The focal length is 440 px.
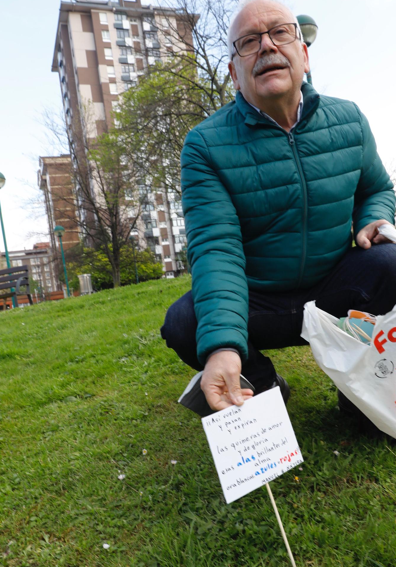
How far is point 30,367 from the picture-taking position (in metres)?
4.26

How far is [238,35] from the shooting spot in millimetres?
1971

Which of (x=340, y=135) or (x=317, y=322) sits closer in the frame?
(x=317, y=322)

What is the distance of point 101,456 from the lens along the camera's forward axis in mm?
2252

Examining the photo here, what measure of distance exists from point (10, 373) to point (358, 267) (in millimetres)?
3405

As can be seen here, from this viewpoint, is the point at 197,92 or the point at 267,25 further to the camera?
the point at 197,92

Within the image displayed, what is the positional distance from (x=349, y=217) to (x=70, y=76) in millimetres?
58270

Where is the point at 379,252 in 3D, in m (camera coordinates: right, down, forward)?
(0.79, -0.13, 1.92)

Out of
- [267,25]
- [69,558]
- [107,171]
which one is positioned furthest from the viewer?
[107,171]

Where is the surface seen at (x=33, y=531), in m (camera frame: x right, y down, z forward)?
(-0.66, 1.00, 1.77)

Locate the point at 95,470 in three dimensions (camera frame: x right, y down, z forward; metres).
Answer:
(-0.50, 0.91, 2.13)

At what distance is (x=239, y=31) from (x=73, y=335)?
4.10 m

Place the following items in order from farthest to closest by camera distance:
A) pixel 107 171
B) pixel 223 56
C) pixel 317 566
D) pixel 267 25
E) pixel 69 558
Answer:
pixel 107 171 → pixel 223 56 → pixel 267 25 → pixel 69 558 → pixel 317 566

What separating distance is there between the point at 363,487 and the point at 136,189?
22.5m

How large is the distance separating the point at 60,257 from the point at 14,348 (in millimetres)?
24526

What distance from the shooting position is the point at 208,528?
1604mm

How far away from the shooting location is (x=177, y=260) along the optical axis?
24.1 m

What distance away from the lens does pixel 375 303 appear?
1.92m

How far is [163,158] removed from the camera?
1687 cm

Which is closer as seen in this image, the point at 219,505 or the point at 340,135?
the point at 219,505

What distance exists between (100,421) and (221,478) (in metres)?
1.58

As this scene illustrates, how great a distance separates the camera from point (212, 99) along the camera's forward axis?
15736 millimetres

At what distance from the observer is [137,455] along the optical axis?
7.31 ft
